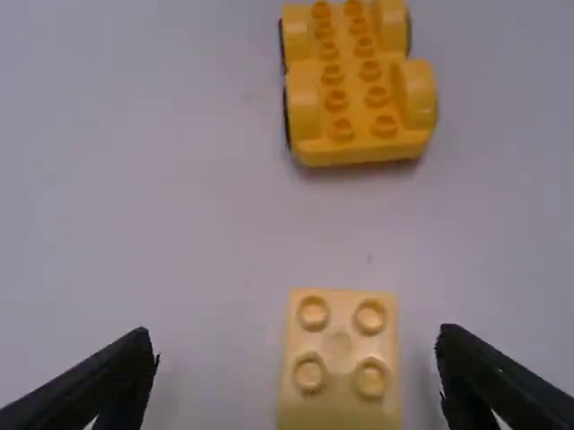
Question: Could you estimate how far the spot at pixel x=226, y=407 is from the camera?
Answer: 4.3 in

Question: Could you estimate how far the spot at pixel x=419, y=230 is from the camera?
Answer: 5.3 in

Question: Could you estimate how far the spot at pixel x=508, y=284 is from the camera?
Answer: 4.8 in

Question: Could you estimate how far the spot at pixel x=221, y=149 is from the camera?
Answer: 6.3 in

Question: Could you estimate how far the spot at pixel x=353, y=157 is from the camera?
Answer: 5.4 in

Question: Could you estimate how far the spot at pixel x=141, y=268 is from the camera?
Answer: 5.3 in

